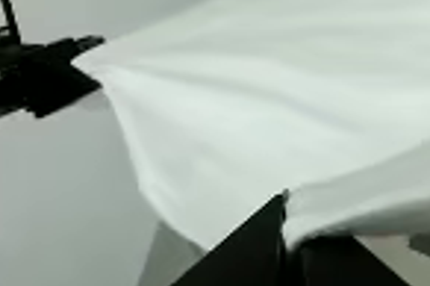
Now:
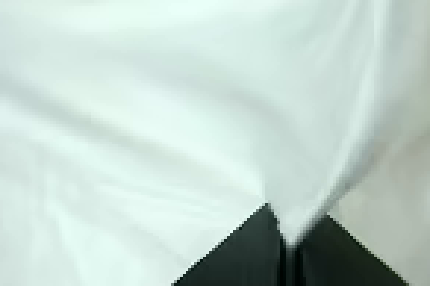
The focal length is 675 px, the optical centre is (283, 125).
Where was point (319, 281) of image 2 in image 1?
on the gripper
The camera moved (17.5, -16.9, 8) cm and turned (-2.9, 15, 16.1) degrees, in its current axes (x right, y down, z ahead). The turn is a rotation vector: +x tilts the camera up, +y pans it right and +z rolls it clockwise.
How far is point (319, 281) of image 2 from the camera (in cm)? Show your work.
Match in image 1: it moves with the camera, so can't triangulate
Depth by eye ≈ 14.2 cm
